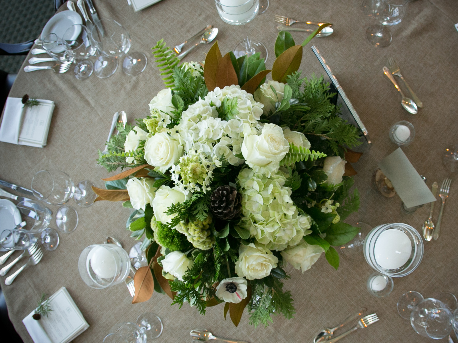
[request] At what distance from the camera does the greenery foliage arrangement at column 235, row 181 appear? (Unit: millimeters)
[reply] 1053 millimeters
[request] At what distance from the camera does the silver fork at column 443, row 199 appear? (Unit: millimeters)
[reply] 1389 millimeters
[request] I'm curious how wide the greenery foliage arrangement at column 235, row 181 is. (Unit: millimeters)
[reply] 677 millimeters
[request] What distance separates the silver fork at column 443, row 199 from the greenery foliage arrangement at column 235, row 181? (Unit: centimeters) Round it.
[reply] 69 centimeters
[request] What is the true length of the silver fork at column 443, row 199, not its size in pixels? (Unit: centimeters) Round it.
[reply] 19 centimeters
